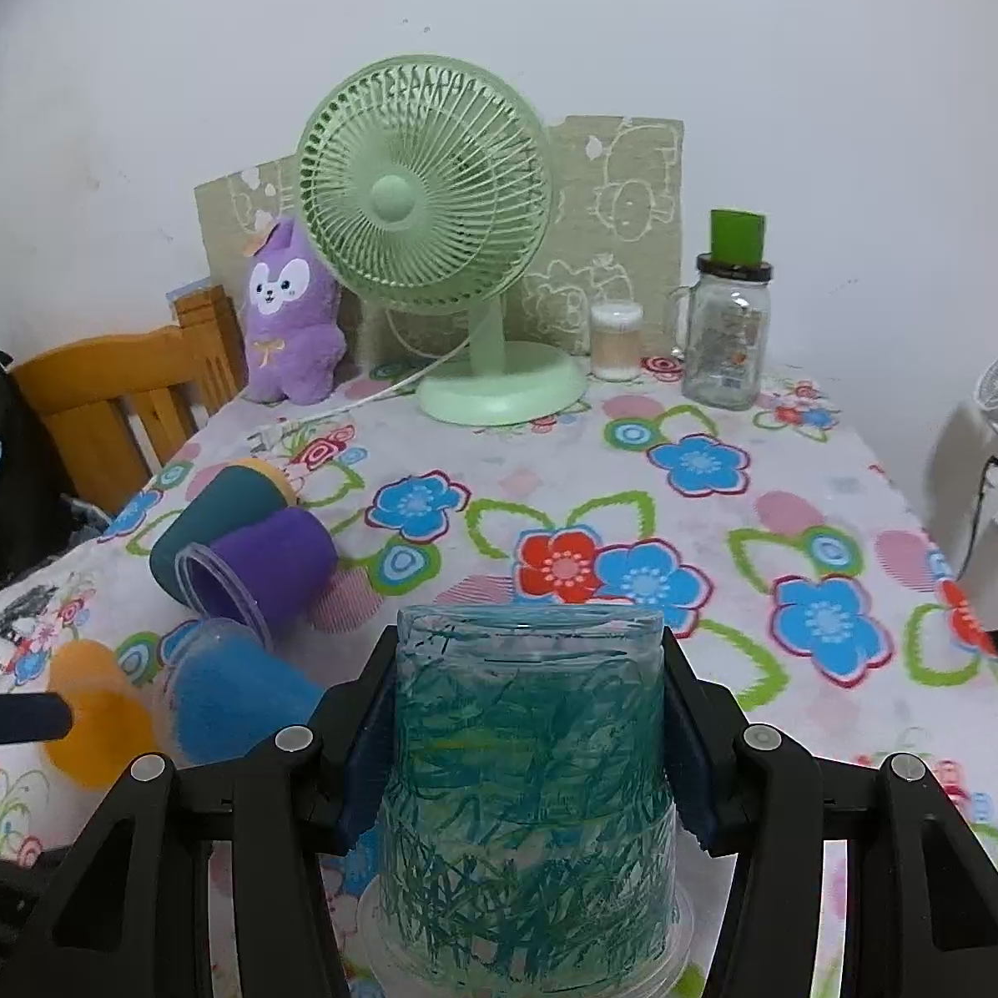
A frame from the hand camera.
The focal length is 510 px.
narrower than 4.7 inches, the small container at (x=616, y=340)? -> Yes.
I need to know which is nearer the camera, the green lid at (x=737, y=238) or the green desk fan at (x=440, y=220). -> green desk fan
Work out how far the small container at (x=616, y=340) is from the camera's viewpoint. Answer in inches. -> 20.0
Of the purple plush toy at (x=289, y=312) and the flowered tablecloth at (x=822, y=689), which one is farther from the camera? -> purple plush toy
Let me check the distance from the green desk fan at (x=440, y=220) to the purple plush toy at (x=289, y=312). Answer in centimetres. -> 26.2
